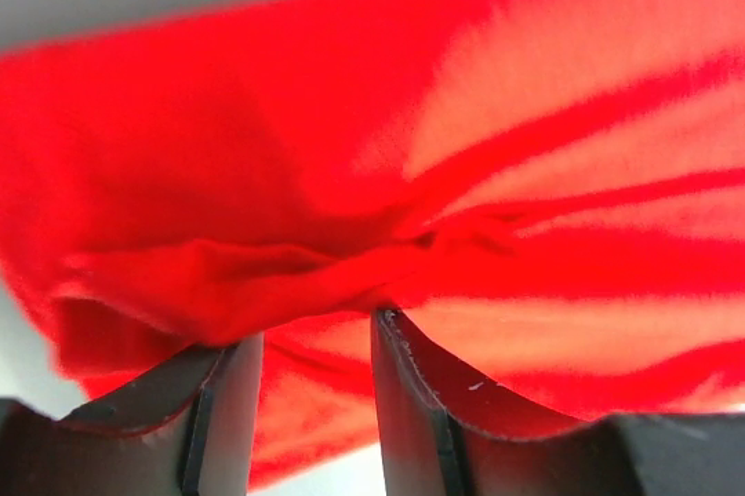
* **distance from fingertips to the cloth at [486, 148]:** 6.2 centimeters
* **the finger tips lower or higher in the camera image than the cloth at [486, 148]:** lower
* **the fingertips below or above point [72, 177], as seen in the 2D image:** below
